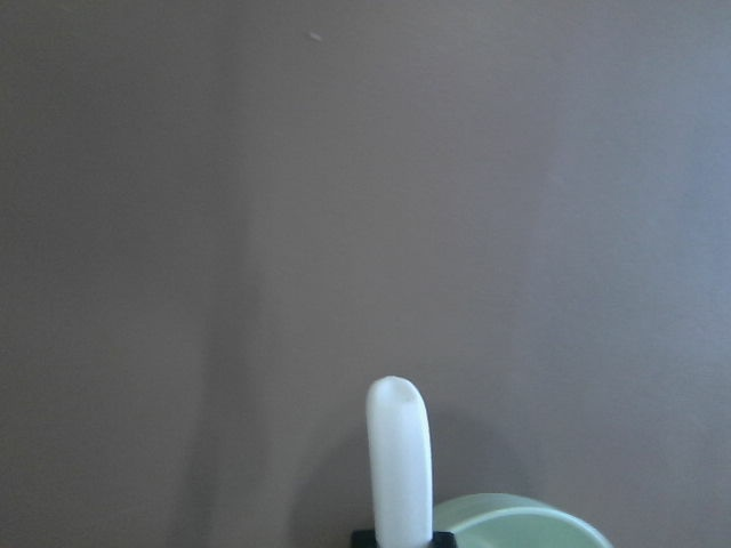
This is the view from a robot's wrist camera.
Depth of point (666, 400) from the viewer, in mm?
306

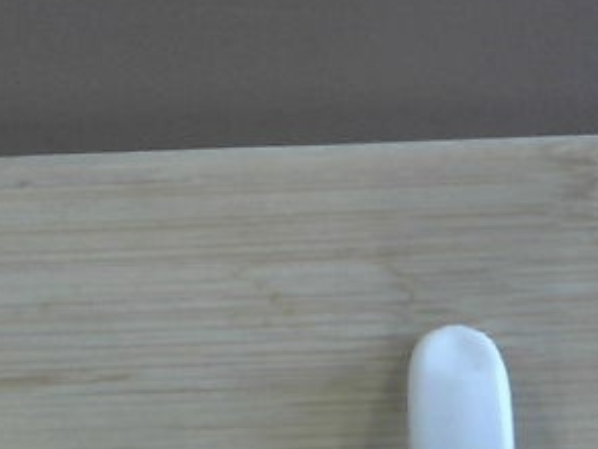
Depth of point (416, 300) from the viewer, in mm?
169

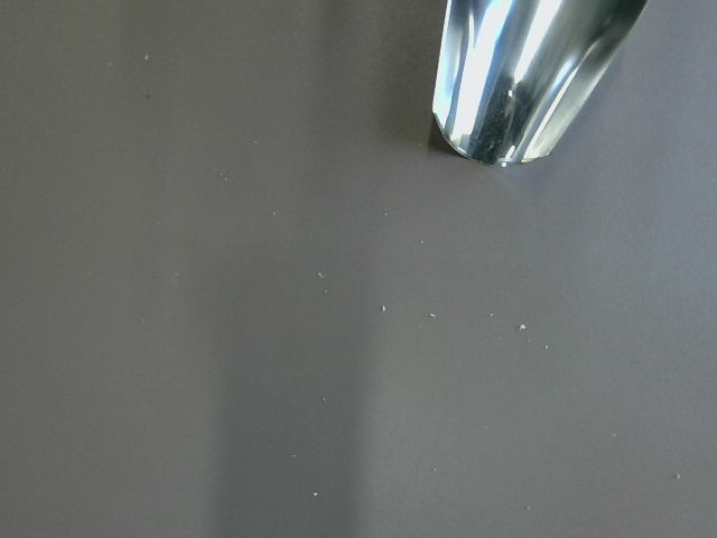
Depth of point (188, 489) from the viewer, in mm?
324

